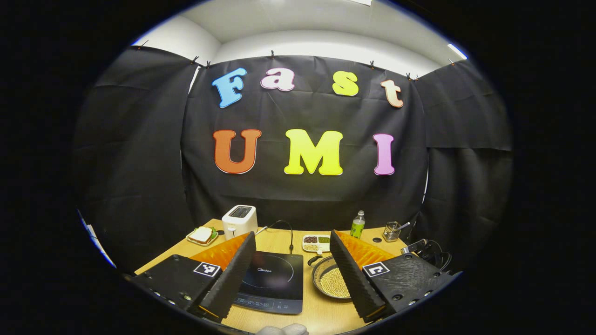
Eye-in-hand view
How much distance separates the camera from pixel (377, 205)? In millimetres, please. 830mm
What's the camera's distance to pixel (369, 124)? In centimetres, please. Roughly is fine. 80cm
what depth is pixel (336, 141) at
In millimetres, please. 818mm
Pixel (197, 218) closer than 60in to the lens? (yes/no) Yes
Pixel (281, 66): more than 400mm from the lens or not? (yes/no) Yes
